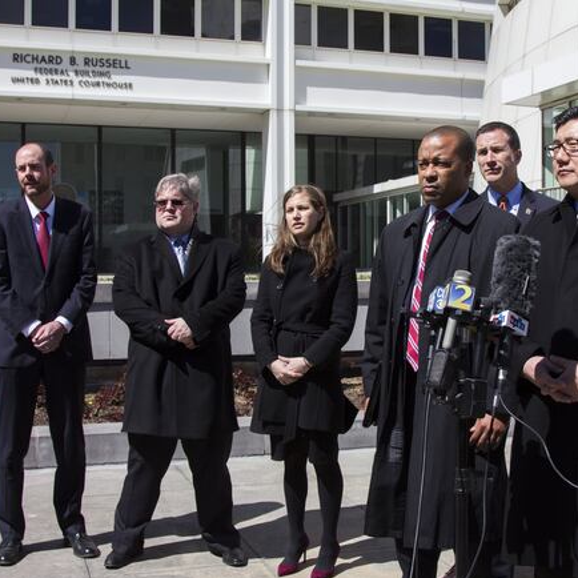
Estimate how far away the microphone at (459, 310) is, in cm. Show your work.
Edge pixels: (460, 269), (453, 349)
Real size parallel to the image plane ~ 26.3 cm
Size in the image = sqrt((460 - 453)**2 + (349 - 269)**2) = 80 px
Focal length ~ 910 px
Depth = focal length * real size / size in the image = 910 * 26.3 / 80 = 299.2 cm
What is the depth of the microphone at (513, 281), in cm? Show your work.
Edge pixels: (520, 233), (508, 310)
Real size parallel to the image plane ~ 26.0 cm
Size in the image = sqrt((520 - 508)**2 + (310 - 233)**2) = 78 px
Depth = focal length * real size / size in the image = 910 * 26.0 / 78 = 303.3 cm
